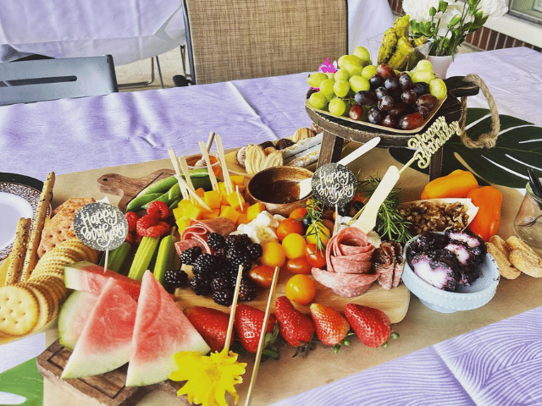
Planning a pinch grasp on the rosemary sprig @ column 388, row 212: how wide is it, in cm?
3.9 cm
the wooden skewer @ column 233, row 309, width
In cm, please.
0.4 cm
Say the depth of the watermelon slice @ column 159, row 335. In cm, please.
77.2 cm
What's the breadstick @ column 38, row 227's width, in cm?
1.5 cm
